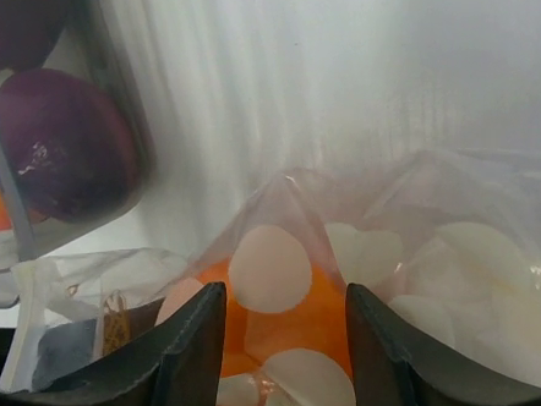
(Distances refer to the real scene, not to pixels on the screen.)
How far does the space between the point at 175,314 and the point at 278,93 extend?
0.374ft

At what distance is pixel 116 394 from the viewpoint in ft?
0.202

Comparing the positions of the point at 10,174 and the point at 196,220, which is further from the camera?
the point at 196,220

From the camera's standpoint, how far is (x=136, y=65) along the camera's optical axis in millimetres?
249

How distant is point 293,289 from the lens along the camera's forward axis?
142mm

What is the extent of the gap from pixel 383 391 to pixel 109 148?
0.602 ft

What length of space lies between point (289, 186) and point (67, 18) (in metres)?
0.144

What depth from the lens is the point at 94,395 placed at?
0.203 feet

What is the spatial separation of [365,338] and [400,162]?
0.260 ft

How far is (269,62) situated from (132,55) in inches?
3.47

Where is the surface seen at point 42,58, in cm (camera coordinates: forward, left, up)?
(23.5, 10.8, 6.9)

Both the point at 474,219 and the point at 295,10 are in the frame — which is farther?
the point at 295,10

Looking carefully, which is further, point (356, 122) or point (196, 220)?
point (196, 220)

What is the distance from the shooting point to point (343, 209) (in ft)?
0.629

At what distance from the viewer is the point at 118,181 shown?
238 millimetres

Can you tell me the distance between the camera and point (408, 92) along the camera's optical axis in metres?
0.164

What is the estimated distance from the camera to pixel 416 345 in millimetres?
91

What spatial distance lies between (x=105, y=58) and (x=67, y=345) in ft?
0.529

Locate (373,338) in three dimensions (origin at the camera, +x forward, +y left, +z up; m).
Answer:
(0.102, -0.022, -0.029)

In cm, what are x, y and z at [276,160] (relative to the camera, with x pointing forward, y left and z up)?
(20.8, -0.3, 1.8)

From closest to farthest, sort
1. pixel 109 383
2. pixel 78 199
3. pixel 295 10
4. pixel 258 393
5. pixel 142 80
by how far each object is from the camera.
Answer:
pixel 109 383, pixel 258 393, pixel 295 10, pixel 78 199, pixel 142 80

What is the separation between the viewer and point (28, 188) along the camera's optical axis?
7.53 inches

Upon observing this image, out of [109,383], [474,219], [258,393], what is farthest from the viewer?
[474,219]
